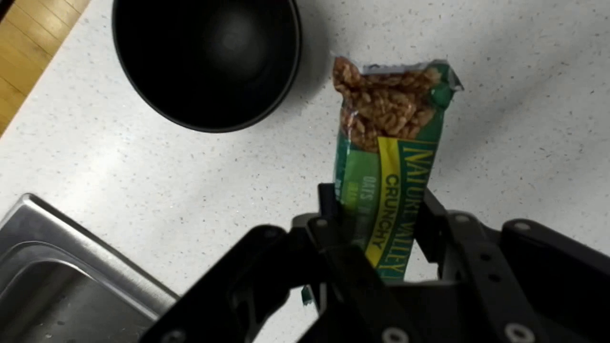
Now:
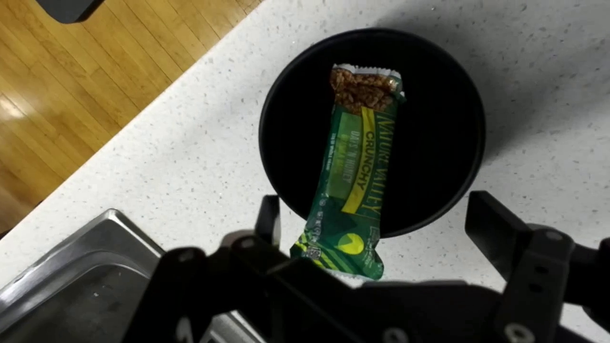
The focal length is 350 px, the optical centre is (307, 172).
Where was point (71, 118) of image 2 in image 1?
hidden
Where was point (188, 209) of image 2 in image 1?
[99, 175]
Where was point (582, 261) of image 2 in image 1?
on the gripper
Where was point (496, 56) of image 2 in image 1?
out of view
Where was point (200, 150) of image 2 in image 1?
[97, 109]
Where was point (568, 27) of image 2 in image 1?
out of view
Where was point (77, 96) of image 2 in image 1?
hidden
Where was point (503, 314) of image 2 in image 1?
on the gripper
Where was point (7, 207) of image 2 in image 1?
out of view
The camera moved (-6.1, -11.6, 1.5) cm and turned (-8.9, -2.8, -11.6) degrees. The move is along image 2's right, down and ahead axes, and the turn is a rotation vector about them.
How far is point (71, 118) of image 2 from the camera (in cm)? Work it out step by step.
In image 1: hidden, so can't triangulate
Estimated depth ~ 122.6 cm
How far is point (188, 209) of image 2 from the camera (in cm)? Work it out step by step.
In image 1: (99, 175)
Lens distortion: small
Corrected for the turn = (99, 175) rotated by (8.9, 2.8, 11.6) degrees = (127, 81)
Shift in y = 81 - 209 = -128 px
Pixels from centre = 81 - 172 = -91 px
Depth = (focal length * move down - pixels from centre * move ahead) / shift = (350 * (-11.6) - (-91) * 1.5) / (-128) = (-4060 - (-136.5)) / (-128) = -3923.5 / (-128) = 30.7 cm
